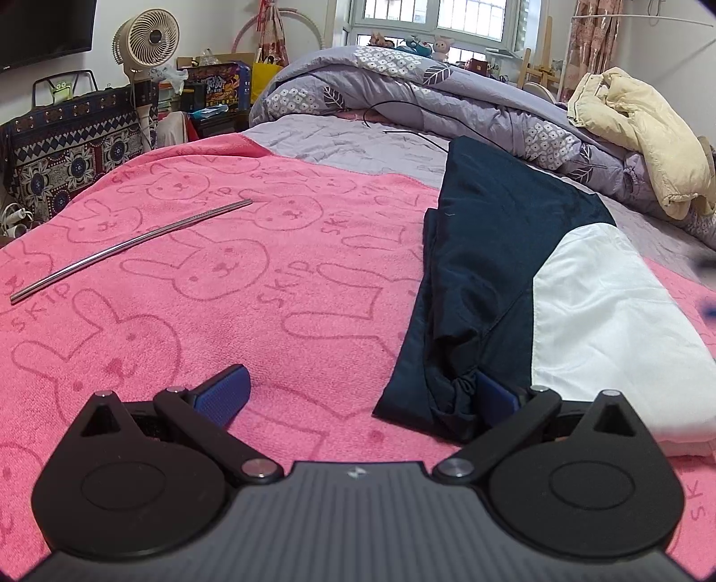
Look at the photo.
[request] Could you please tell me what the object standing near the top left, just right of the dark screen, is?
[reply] It is an electric fan.
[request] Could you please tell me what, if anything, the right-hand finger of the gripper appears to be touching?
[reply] The folded navy and white fabric
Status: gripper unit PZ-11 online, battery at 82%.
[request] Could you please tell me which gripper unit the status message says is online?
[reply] The status message says that gripper unit PZ-11 is online.
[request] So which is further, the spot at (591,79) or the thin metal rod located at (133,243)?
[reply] the spot at (591,79)
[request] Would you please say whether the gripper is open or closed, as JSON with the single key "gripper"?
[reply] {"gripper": "open"}
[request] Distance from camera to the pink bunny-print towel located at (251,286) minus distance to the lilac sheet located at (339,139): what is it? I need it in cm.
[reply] roughly -41.3 centimetres
